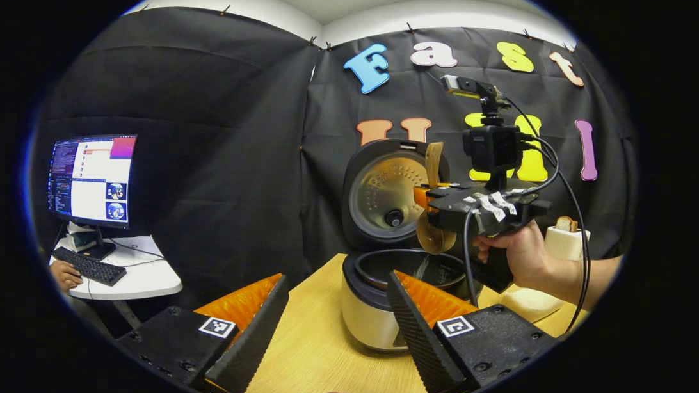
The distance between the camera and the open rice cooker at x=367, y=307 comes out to 0.216 m.
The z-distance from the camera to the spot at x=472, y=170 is 0.615 m.
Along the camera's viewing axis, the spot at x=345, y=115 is 0.864 m out.
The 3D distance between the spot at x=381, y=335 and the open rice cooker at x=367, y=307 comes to 0.060 m.
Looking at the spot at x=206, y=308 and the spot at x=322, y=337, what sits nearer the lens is the spot at x=206, y=308.
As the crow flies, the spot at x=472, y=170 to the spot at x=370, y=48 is 0.864 m.
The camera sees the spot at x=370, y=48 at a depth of 0.797 m.
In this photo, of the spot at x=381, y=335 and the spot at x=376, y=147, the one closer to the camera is the spot at x=381, y=335.
